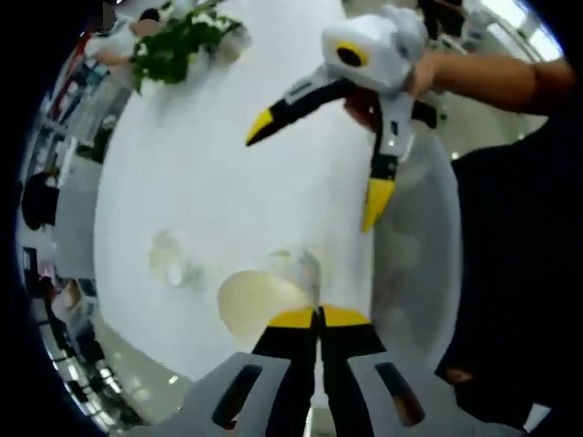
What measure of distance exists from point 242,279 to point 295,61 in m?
0.632

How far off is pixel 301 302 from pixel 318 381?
16.90 inches

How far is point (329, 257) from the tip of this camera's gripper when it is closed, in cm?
26.5

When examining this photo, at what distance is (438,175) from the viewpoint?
0.269 meters

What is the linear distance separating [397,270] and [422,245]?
82 mm

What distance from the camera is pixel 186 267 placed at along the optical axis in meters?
0.343

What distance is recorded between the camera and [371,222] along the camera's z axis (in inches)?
6.40

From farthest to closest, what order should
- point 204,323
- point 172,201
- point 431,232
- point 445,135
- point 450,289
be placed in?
point 445,135 > point 172,201 > point 204,323 > point 431,232 > point 450,289

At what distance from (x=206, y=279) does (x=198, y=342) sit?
7.97 inches

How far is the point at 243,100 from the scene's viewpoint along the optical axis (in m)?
0.440

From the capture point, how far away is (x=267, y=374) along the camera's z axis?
0.051 m

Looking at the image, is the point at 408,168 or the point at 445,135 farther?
the point at 445,135

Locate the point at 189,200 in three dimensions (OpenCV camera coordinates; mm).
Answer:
(-309, -59, 425)

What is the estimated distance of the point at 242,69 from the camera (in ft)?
1.498

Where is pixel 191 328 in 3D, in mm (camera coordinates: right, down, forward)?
(-322, 282, 396)

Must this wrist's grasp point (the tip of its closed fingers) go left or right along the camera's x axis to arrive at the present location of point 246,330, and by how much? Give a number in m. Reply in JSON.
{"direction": "left", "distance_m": 0.036}

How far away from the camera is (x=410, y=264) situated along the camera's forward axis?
34.7 cm

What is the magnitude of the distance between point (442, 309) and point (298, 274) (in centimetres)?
28.3

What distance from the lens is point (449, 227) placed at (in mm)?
262

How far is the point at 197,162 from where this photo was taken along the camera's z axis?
0.434 meters

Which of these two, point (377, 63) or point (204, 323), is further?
point (204, 323)

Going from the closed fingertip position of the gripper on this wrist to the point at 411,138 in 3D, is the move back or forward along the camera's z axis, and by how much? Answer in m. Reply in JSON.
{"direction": "forward", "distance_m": 0.019}

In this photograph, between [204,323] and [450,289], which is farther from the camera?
[204,323]

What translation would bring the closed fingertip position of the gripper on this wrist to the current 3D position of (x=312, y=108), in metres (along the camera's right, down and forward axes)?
(0.005, -0.177, 0.063)

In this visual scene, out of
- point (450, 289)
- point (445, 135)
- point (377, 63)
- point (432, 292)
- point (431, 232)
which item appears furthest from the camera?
point (445, 135)

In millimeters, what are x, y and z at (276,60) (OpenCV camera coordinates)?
(-110, -522, 449)

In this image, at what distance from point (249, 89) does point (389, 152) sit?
50.4 cm
